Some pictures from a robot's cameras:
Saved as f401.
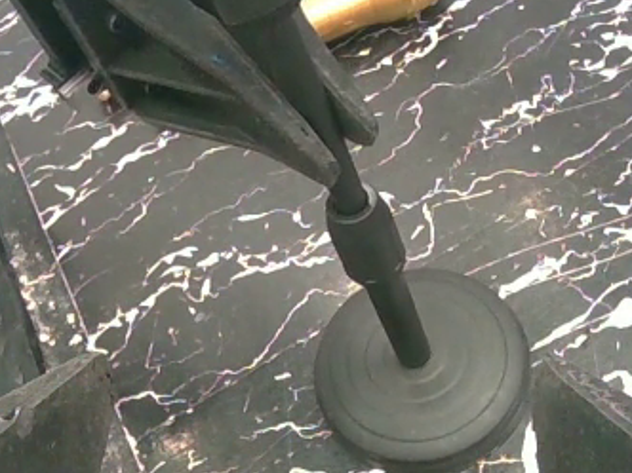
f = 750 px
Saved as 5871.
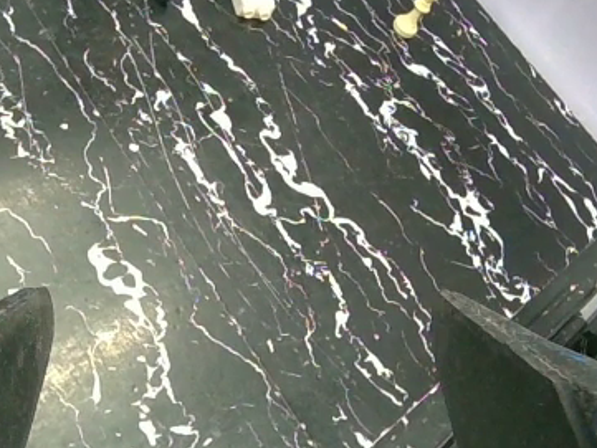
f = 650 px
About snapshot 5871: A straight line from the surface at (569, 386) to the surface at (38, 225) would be 355 mm long.
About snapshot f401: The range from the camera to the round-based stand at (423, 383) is 371 mm.
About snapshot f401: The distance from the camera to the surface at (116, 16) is 225 mm.
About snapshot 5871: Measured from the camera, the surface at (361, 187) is 534 mm away.
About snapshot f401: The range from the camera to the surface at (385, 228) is 272 mm.
